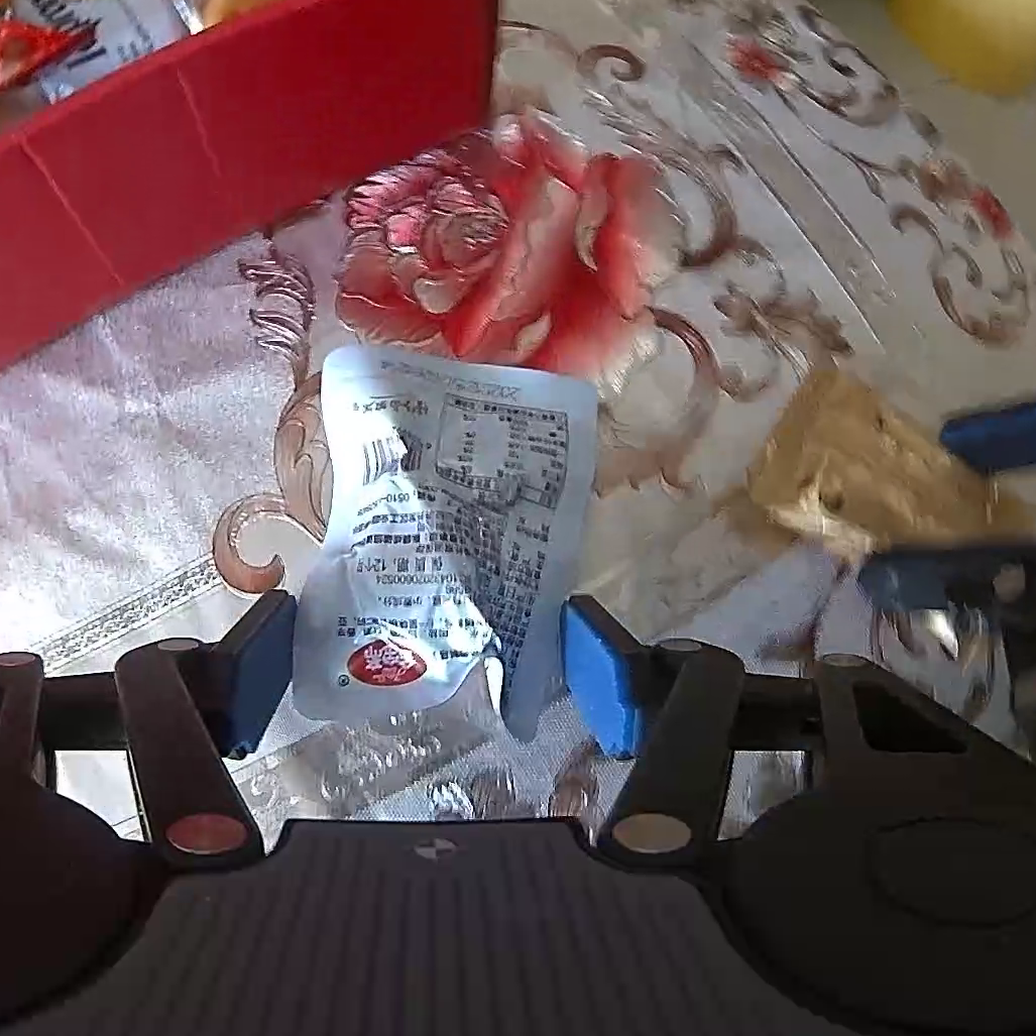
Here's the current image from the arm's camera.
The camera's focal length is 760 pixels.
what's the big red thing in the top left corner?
a red box with packets in it
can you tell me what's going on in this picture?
a black gripper with blue fingertips is around a shiny printed packet on a floral tablecloth, with a red box at the upper left and another gripper near a tan package on the right.
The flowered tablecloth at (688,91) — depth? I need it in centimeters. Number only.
21.5
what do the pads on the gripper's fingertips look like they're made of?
they look like blue rubber or plastic.
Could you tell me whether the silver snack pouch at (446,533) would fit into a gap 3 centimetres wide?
no
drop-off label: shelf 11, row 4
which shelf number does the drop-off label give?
shelf 11
